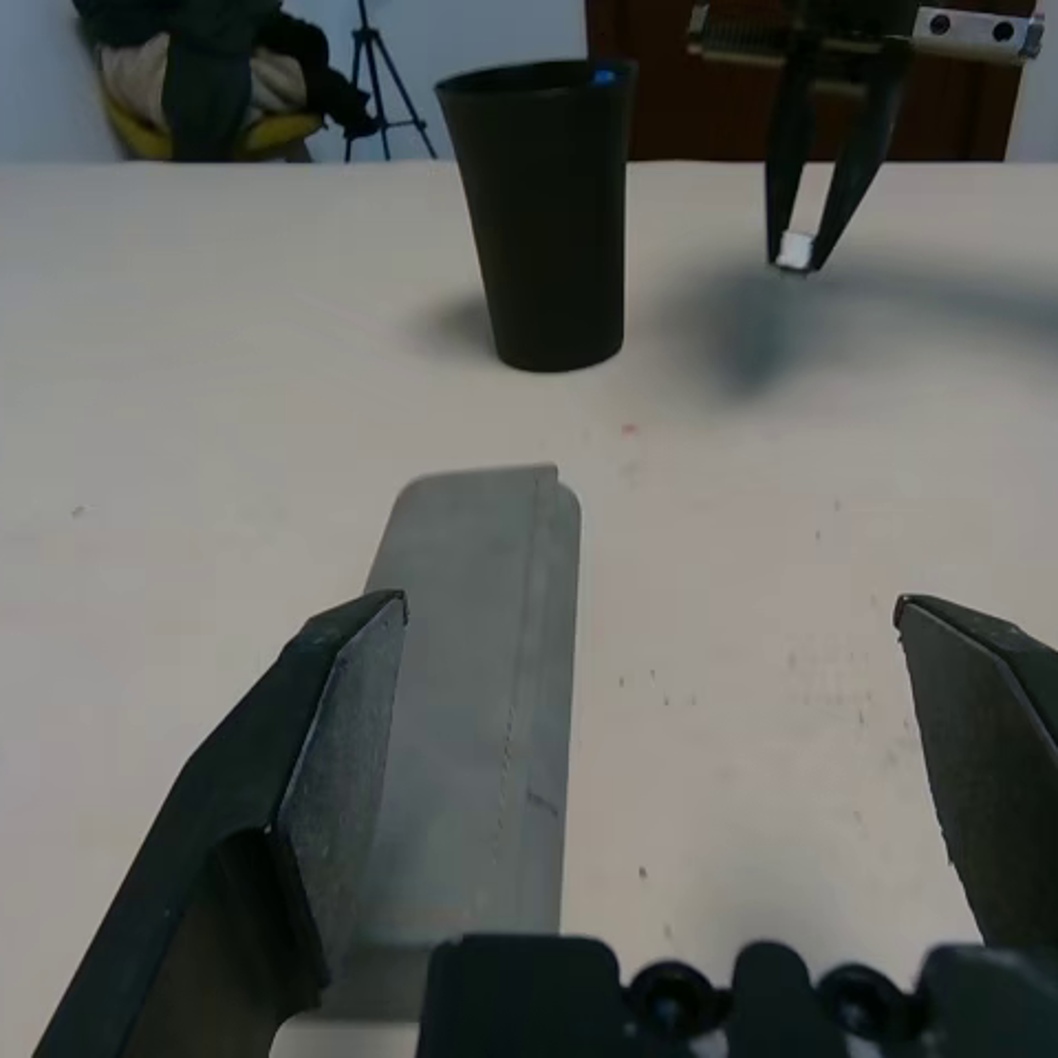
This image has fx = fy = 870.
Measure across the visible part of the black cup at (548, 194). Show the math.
Physical size ≈ 13.2 cm
Endpoints: (534, 63), (567, 368)
Size in the image = sqrt((567 - 534)^2 + (368 - 63)^2) = 307 px
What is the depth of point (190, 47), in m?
1.41
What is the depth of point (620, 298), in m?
0.38
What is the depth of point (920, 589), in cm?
24.6
